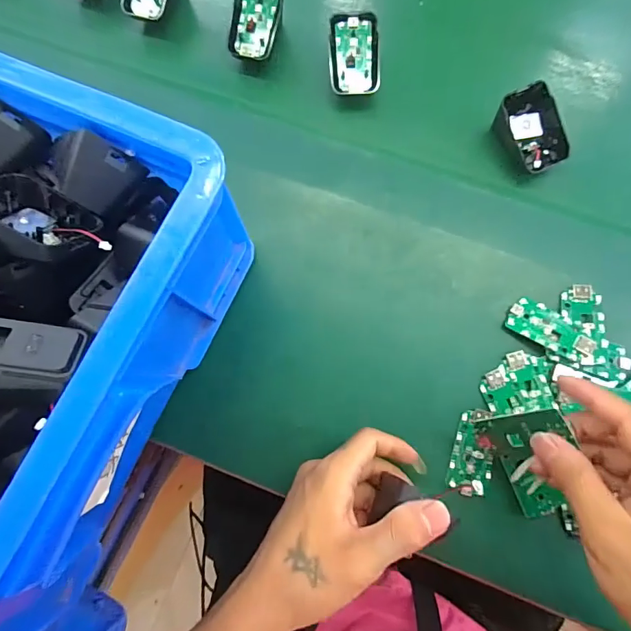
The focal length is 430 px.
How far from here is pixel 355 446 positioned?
282 mm

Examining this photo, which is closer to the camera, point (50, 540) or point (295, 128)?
point (50, 540)

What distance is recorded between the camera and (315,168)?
37.9 cm

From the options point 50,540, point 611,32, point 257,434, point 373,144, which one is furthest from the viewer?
point 611,32

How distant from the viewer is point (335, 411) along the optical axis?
13.99 inches

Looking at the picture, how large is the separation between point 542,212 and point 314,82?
0.25m

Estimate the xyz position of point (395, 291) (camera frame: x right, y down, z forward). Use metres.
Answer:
(0.069, -0.021, 0.363)

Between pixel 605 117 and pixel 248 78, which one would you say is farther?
pixel 605 117

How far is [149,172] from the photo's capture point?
269 millimetres

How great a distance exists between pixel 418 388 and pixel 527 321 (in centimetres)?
10.2

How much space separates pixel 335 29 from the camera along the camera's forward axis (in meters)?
0.38

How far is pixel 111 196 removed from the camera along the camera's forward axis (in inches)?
10.09

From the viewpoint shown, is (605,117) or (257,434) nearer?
(257,434)

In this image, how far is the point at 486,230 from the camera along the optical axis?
0.36 metres

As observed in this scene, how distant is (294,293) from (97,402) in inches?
7.27

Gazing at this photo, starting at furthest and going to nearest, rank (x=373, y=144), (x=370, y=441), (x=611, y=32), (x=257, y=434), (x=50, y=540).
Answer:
(x=611, y=32), (x=373, y=144), (x=257, y=434), (x=370, y=441), (x=50, y=540)

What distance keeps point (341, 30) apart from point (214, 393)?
33.5 centimetres

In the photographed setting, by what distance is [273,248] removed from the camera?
1.187ft

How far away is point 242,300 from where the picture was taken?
14.01 inches

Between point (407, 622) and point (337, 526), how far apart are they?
0.750ft

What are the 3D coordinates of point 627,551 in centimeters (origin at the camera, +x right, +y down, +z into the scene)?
(15.6, 11.7, 21.4)

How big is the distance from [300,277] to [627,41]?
0.65m

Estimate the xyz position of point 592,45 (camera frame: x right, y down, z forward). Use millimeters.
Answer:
(426, -416, 638)
